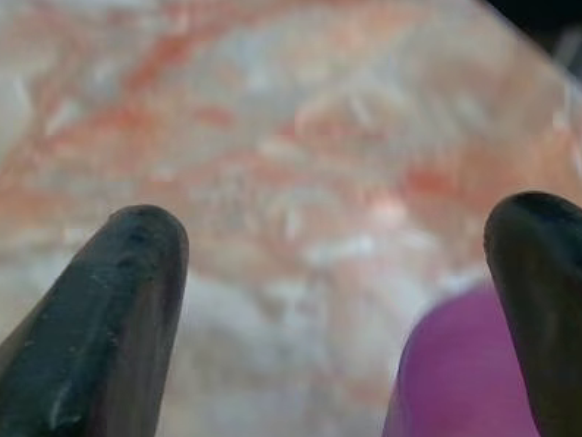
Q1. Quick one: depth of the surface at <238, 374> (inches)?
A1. 9.4 inches

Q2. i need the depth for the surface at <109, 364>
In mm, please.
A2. 63 millimeters

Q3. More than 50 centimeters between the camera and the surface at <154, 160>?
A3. No

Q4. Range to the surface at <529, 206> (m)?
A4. 0.092 meters

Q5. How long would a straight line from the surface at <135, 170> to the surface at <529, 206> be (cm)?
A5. 25.2 centimeters

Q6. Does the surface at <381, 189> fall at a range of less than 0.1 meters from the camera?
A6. No

